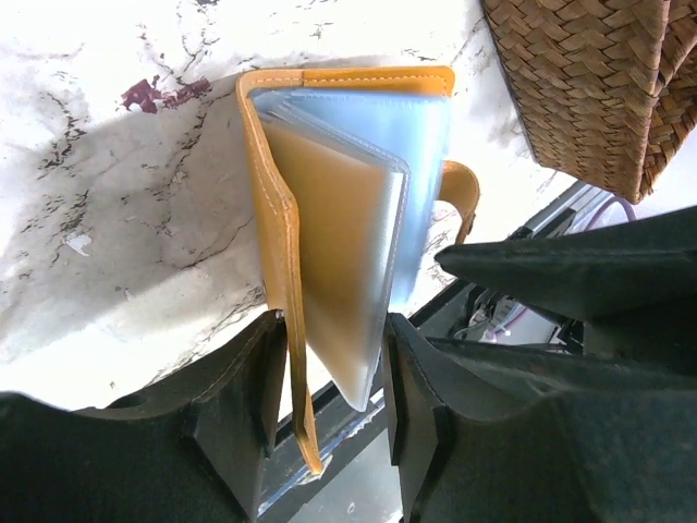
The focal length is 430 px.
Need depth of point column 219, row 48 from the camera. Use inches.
About 4.9 in from the camera.
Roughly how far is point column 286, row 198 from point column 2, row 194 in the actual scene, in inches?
Roughly 2.8 in in a straight line.
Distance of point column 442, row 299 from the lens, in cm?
36.6 cm.
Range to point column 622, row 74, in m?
Depth: 0.180 m.
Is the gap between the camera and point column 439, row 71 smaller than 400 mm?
yes
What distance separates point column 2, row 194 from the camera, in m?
Close to 0.105 m.
